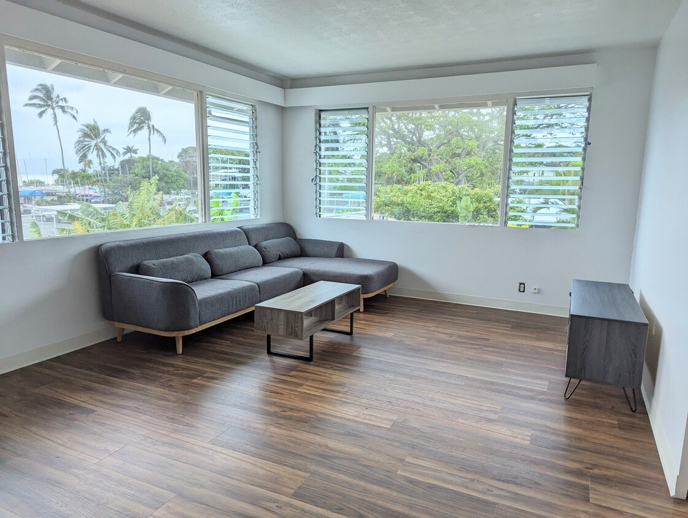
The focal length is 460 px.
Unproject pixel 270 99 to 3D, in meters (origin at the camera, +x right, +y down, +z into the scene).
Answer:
(-0.89, -1.93, 5.50)

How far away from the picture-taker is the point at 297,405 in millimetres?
2777

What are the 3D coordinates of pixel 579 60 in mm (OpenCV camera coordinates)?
(2283, -1929, 4422)

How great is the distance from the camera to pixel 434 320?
4609mm

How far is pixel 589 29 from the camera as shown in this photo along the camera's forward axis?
373 cm

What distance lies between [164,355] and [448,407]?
86.9 inches

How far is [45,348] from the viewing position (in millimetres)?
3441

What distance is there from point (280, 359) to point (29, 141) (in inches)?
96.0

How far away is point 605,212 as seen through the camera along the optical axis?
4.50 metres

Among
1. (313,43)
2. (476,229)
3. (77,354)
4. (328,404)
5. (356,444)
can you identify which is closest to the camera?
(356,444)

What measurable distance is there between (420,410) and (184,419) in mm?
1382

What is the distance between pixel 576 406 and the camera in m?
2.84

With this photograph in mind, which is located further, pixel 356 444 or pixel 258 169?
pixel 258 169

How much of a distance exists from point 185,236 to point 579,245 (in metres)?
3.94

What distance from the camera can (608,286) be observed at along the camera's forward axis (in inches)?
144

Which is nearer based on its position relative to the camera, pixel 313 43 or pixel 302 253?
pixel 313 43

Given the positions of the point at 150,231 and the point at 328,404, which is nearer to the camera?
the point at 328,404

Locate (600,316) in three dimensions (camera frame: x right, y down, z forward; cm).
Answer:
(154, 35, 274)

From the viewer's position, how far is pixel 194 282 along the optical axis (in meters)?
4.19

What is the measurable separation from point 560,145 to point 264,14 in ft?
10.2

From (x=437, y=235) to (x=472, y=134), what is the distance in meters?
1.19

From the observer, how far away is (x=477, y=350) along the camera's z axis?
3.79 m

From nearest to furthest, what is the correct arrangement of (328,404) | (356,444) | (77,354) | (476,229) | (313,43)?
(356,444), (328,404), (77,354), (313,43), (476,229)
